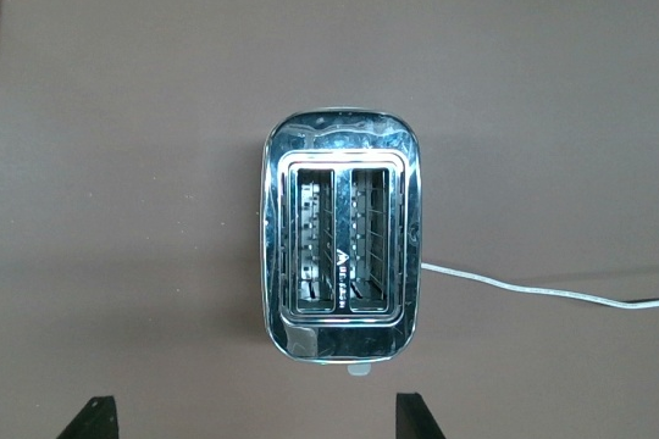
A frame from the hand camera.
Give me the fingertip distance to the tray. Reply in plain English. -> I can't find the tray in this picture.
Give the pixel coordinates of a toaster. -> (342, 235)
